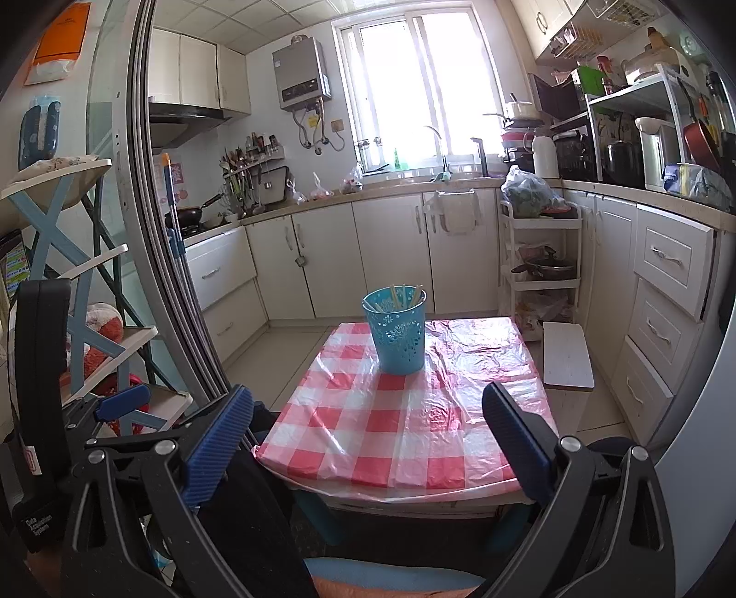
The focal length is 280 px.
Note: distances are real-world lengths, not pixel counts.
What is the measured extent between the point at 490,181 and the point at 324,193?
0.98 m

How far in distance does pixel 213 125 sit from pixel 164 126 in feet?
1.36

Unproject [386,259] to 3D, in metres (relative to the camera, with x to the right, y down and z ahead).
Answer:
(0.096, -0.258, 1.508)

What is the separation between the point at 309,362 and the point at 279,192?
1259 millimetres

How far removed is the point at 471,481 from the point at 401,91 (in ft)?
7.09

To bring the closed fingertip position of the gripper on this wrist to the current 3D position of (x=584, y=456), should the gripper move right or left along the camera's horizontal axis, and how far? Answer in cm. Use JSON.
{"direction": "right", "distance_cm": 6.5}

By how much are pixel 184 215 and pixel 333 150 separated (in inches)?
43.91

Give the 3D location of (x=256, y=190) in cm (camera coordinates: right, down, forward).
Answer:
(-84.7, -89.4, 190.7)

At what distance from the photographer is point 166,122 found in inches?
40.68

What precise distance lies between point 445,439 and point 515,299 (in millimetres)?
985

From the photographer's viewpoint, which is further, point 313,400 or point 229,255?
point 229,255

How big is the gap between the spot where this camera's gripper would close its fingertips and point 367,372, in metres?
0.51

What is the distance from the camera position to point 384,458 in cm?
39.6

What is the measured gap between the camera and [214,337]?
1.38 m

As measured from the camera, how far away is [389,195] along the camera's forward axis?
135.6 centimetres

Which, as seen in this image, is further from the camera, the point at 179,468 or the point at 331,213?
the point at 331,213

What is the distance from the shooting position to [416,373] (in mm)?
591

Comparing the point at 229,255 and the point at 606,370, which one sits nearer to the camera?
the point at 606,370

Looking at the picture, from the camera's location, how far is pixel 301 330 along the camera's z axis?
183.2 centimetres

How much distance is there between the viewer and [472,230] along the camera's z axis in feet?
4.32

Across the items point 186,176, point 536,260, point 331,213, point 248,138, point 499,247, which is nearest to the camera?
point 536,260

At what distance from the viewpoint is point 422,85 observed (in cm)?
150.8

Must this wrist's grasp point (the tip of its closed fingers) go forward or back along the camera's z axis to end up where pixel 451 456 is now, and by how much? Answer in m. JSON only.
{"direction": "forward", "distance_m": 0.244}

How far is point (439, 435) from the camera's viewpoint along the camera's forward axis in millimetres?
419

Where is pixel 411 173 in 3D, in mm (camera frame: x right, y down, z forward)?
(300, -928, 1792)

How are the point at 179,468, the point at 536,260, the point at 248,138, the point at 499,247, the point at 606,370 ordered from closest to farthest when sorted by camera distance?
the point at 179,468
the point at 606,370
the point at 536,260
the point at 499,247
the point at 248,138

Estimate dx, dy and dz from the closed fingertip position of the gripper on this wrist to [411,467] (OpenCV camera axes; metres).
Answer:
(0.063, 0.201, 0.242)
